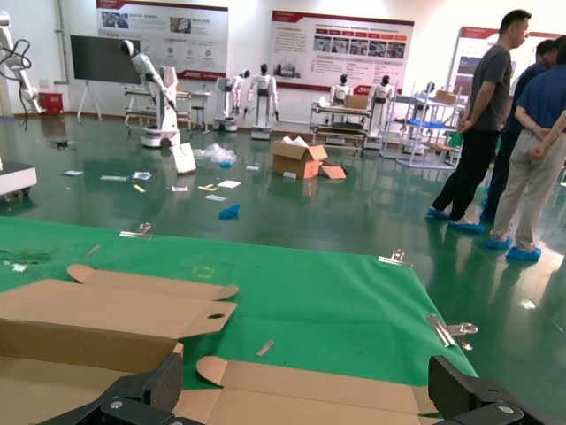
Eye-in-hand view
The z-distance from the camera to the spot at column 195, row 83 is 20.9 ft.
Of the spot at column 530, row 237 and the spot at column 265, row 74, nearest the camera position is the spot at column 530, row 237.
The range from the camera to the spot at column 244, row 227 is 9.4 ft.
Between the spot at column 238, row 217 and the spot at column 248, row 71, the one that comes first in depth is the spot at column 238, row 217.
The spot at column 11, row 114 appears at a camera distance of 19.8 ft.
